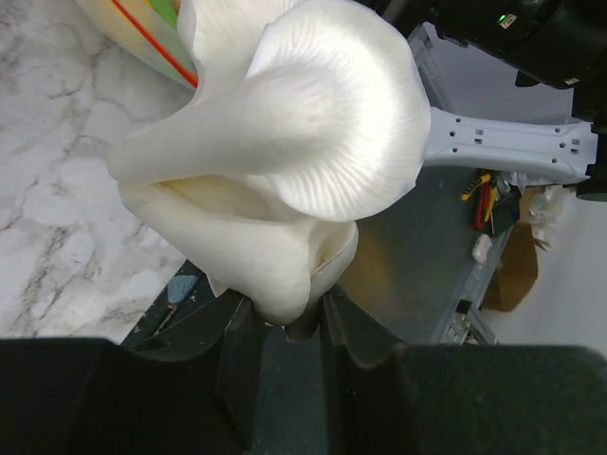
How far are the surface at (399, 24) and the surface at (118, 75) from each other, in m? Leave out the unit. 0.30
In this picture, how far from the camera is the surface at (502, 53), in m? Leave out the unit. 0.20
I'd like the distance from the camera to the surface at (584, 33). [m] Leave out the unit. 0.18
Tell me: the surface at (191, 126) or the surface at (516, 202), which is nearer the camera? surface at (191, 126)
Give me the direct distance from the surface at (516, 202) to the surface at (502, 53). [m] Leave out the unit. 0.82
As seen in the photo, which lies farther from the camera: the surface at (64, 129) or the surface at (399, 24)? surface at (64, 129)
